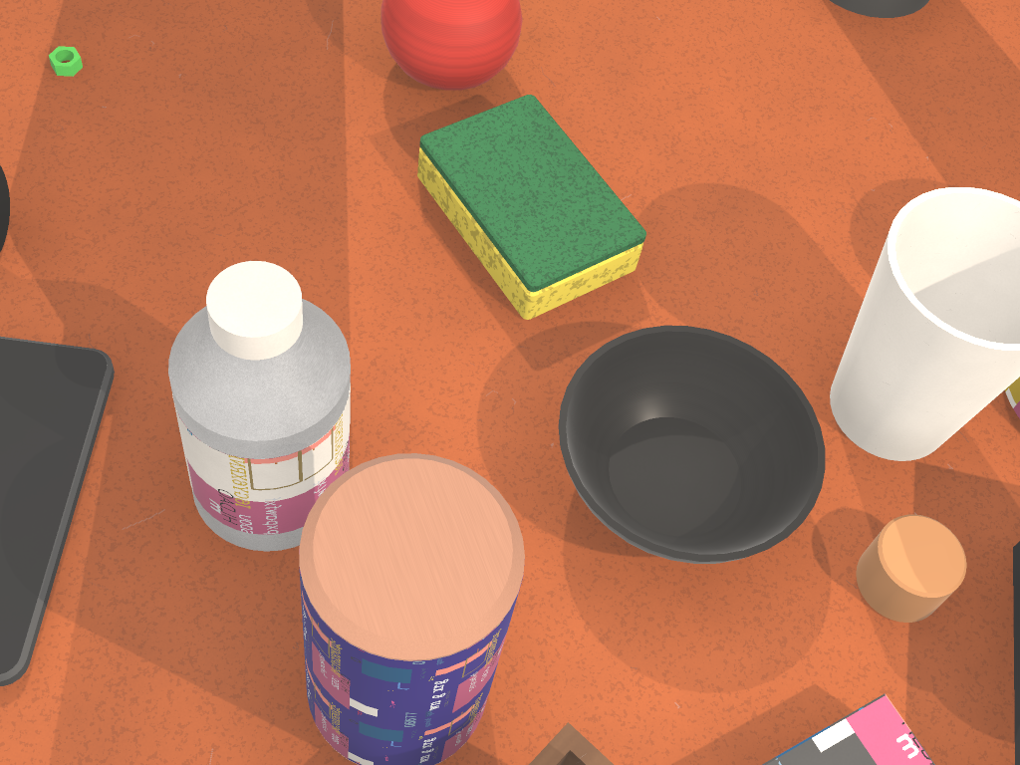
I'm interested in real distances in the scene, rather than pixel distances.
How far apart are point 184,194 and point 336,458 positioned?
0.602 ft

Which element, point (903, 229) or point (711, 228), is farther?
point (711, 228)

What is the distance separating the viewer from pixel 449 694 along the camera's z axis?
40.0 cm

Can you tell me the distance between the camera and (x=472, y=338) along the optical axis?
1.865ft

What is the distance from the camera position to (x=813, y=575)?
20.70 inches

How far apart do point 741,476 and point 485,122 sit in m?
0.200

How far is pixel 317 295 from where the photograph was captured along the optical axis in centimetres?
57.1

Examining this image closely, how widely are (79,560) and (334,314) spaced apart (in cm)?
14.9

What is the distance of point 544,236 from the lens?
56.8cm

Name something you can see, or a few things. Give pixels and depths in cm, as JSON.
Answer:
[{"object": "cup", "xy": [917, 356], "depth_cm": 48.9}, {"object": "nut", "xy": [66, 56], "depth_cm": 62.6}]

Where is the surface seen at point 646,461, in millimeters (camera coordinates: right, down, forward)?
(57, 33, 541)

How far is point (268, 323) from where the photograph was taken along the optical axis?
1.352 feet

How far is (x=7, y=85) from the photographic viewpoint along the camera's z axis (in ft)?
2.019

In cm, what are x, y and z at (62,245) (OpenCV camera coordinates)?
(-19.5, -6.0, 57.0)

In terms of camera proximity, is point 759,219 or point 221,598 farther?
point 759,219

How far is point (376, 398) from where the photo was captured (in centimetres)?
54.7

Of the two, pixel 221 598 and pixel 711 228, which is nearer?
pixel 221 598

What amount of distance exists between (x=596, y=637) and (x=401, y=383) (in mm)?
135
